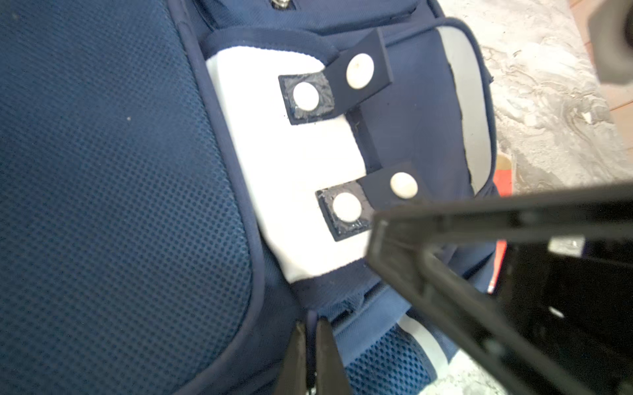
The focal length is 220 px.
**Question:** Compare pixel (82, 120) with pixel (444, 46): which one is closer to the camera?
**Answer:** pixel (82, 120)

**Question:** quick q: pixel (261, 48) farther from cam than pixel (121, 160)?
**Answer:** yes

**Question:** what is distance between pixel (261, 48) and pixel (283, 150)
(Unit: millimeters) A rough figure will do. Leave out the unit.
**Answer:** 50

